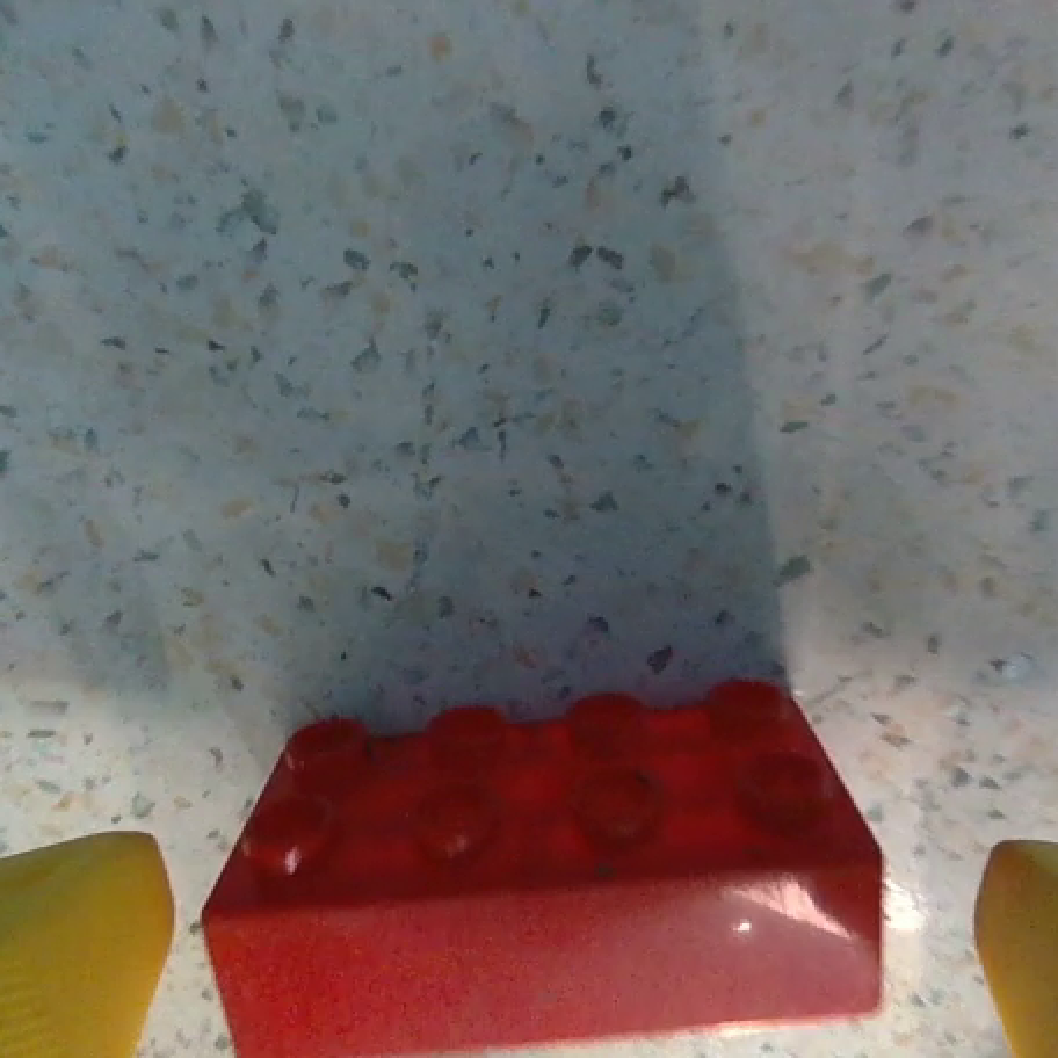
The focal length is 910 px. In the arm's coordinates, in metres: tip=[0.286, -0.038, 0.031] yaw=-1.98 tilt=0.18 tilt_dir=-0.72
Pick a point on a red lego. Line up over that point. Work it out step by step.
Red lego: pixel (546, 871)
Where the gripper would land: (569, 887)
Error right in the picture ~ -0.002 m
Error up in the picture ~ 0.008 m
Picture right, in the arm's axes = (cos(yaw), sin(yaw)) = (cos(-1.98), sin(-1.98)) = (-0.398, -0.917)
Picture up, in the arm's axes = (-sin(yaw), cos(yaw)) = (0.917, -0.398)
Move = error right * picture right + error up * picture up = -0.002 * (-0.398, -0.917) + 0.008 * (0.917, -0.398) = (0.008, -0.001) m
Goal = tip + move = (0.286, -0.038) + (0.008, -0.001) = (0.294, -0.039) m
Distance to move = sqrt(0.008**2 + (-0.001)**2) = 0.008 m
Lined up before the move (within 0.02 m)? 0.008 < 0.02, so yes
